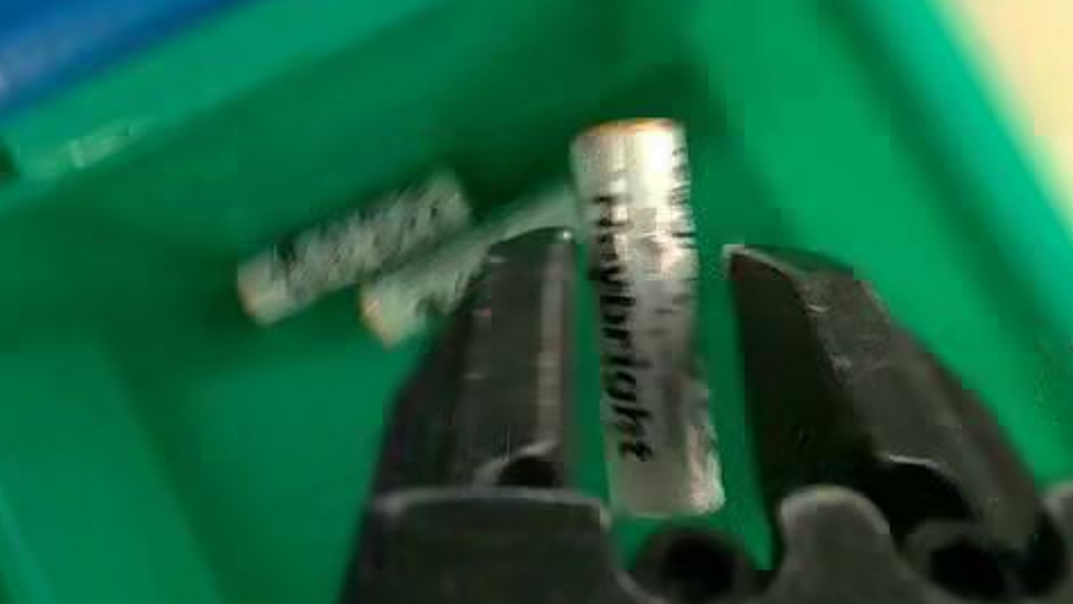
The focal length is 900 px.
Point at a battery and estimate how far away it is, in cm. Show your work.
Position in the image: (644, 315)
Edges: (598, 323), (695, 313)
Apparent span = sqrt((695 - 598)**2 + (323 - 313)**2) = 98 px
True span ~ 1.3 cm
Distance = focal length * true span / apparent span = 900 * 1.3 / 98 = 11.9 cm
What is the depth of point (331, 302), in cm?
18.8
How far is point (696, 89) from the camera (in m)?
0.197
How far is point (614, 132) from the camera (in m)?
0.121
